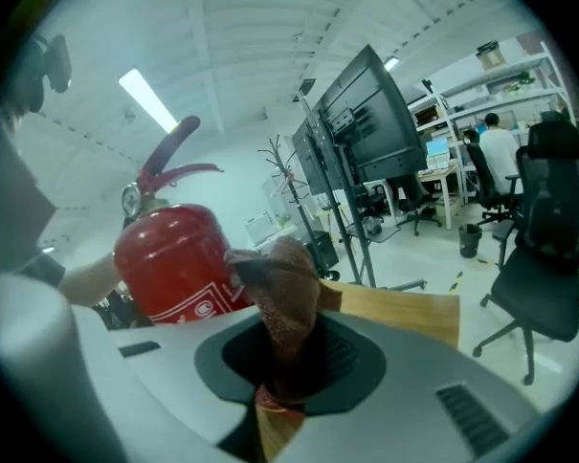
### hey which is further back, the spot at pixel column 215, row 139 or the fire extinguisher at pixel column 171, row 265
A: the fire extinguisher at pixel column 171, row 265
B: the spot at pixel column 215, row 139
B

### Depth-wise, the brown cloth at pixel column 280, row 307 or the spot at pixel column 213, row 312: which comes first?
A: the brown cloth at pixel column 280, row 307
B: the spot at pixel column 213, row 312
A

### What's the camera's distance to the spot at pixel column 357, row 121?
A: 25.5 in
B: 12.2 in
A

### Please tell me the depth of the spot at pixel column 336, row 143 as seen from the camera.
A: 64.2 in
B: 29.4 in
B

